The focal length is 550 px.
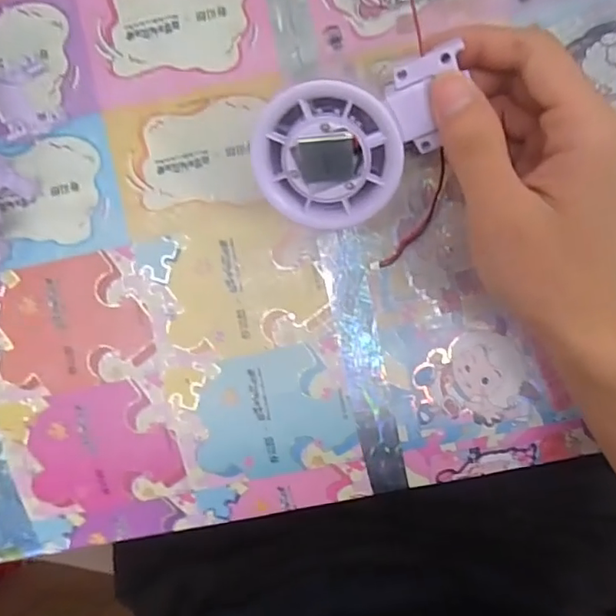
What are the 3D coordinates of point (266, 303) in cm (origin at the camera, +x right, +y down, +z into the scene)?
(-2.1, -0.2, 27.9)

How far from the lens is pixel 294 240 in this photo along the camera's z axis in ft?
0.904

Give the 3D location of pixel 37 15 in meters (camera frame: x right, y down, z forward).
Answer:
(-0.133, -0.144, 0.276)

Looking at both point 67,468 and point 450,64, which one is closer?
point 450,64

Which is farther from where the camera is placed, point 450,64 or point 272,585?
point 272,585

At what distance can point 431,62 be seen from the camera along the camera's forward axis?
20.9 centimetres

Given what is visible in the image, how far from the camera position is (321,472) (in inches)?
11.36

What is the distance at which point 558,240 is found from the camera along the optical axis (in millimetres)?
202

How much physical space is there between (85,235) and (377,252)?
147mm

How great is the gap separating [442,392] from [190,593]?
0.255 meters

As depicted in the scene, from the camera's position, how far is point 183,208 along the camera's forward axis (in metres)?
0.279

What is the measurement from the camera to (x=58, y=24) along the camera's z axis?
0.276 m

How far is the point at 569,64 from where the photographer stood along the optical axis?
0.651 ft

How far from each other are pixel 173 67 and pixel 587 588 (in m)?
0.454

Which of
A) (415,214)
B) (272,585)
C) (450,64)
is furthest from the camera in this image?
(272,585)

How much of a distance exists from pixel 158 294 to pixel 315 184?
0.356ft

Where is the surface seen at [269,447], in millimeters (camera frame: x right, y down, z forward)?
(-20, 71, 283)

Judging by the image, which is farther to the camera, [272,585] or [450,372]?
[272,585]

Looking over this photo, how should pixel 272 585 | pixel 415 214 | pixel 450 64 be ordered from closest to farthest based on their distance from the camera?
pixel 450 64
pixel 415 214
pixel 272 585

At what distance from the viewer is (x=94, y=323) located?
285 millimetres

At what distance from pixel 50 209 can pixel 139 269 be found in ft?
0.177

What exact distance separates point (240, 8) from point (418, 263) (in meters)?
0.153

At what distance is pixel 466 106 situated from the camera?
0.205 metres
